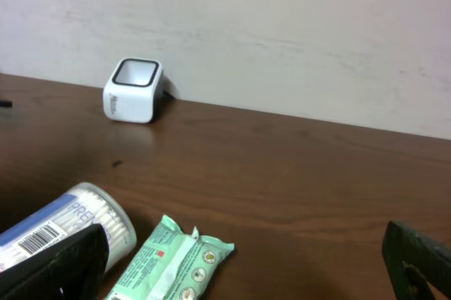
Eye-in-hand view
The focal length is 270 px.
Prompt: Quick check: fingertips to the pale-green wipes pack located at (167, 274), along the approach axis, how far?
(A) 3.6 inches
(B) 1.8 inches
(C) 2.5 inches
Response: A

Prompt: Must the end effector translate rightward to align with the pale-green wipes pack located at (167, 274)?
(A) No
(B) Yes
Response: A

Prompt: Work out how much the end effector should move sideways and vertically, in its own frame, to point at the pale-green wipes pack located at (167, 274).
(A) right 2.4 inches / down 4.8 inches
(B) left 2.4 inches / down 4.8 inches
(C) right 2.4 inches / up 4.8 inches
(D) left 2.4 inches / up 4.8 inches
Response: B

